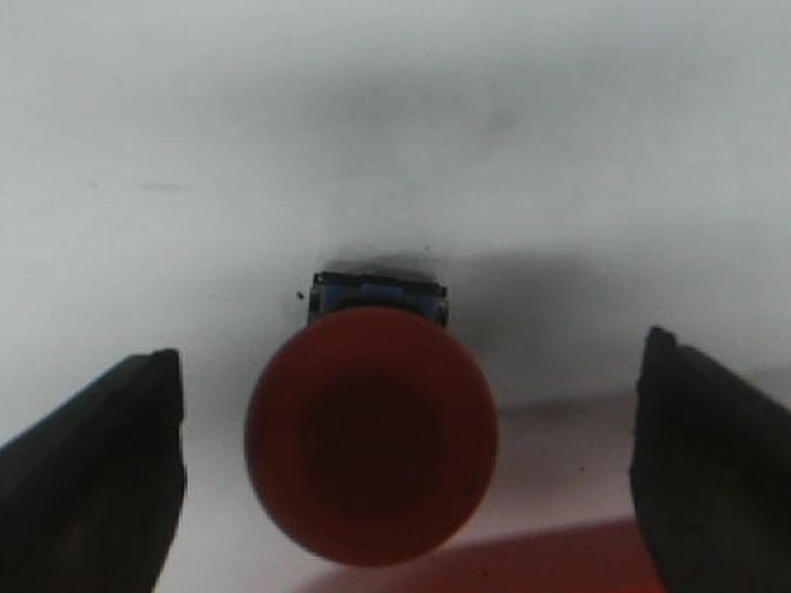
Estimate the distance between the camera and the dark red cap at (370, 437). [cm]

12.9

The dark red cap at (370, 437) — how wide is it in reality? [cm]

3.9

